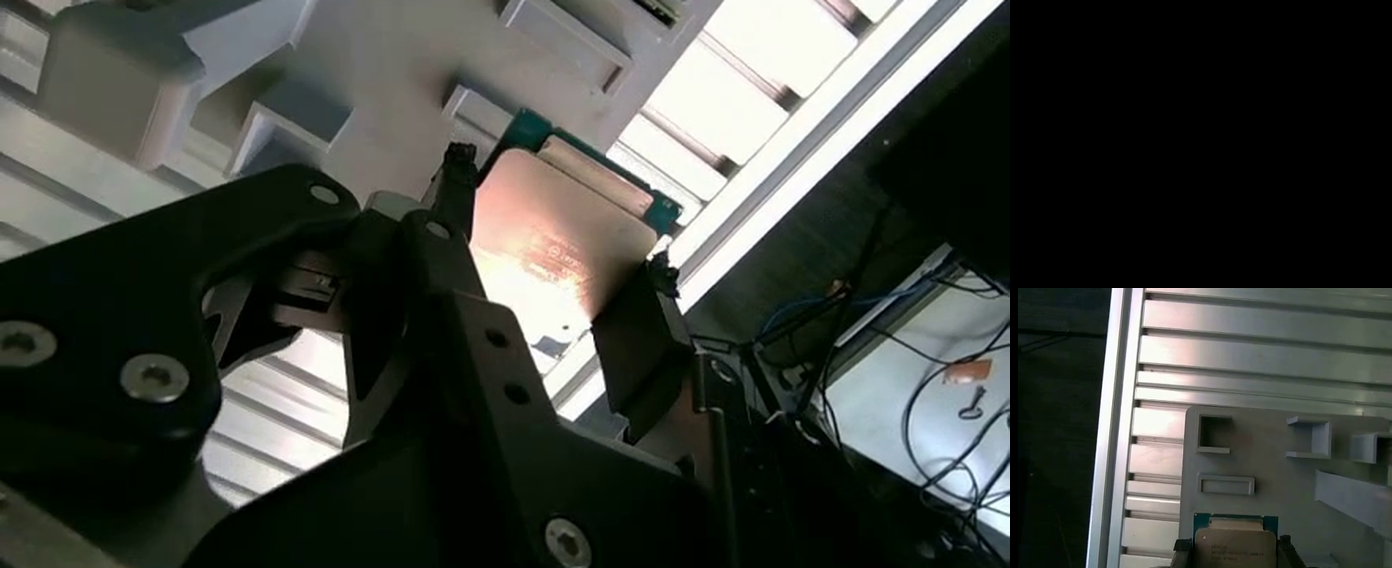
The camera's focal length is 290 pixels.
(1) what depth is the cpu seen at (1232,565) at
Use mm.
Solution: 146 millimetres.
(2) what depth is the point at (1165,394) at
Use mm.
Solution: 318 millimetres.
(3) what depth is the point at (1391,337) at
Use mm.
Solution: 309 millimetres.
(4) what depth is the point at (1151,419) at
Use mm.
Solution: 317 millimetres.
(5) what depth is the point at (1310,545) at
Use mm.
Solution: 294 millimetres.
